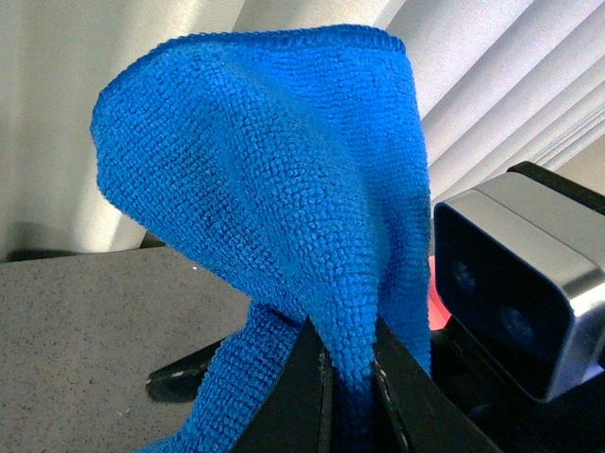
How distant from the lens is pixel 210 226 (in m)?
0.103

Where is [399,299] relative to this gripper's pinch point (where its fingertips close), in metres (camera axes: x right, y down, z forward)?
(0.020, -0.001, 0.011)

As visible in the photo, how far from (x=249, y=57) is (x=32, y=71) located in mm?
274

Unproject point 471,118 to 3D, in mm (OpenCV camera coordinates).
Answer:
(261, -176, 579)

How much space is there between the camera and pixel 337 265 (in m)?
0.078

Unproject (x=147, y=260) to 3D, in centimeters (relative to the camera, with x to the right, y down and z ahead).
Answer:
(-20.5, 3.8, 50.0)

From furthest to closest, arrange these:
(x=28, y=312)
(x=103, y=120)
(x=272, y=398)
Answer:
(x=28, y=312), (x=103, y=120), (x=272, y=398)

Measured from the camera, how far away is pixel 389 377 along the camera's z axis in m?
0.070

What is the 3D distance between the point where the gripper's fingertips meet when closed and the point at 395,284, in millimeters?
23

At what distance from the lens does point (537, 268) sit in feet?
0.304

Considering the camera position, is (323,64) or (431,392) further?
(323,64)

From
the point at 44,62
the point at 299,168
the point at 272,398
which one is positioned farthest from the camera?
the point at 44,62

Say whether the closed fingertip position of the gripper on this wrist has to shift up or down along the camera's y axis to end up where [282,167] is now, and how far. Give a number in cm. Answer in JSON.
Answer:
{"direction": "up", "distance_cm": 3.6}

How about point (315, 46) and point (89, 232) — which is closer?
point (315, 46)

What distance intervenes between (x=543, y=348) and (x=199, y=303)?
44.9 cm

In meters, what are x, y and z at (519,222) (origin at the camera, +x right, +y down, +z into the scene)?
(0.060, -0.003, 0.104)

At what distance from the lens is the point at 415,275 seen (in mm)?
115

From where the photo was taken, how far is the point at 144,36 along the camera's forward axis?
0.924 feet

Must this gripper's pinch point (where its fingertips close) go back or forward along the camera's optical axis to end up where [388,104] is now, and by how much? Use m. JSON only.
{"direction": "forward", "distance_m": 0.029}

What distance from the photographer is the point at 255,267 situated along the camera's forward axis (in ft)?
0.324

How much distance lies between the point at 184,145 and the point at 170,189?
13 millimetres

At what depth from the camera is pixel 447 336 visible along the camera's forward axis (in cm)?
14.5

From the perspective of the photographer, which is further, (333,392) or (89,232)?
(89,232)

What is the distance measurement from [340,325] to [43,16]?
31.8 cm

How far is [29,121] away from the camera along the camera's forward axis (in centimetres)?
32.4

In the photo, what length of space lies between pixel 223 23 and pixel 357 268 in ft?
0.884

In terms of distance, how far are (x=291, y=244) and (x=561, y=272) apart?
66mm
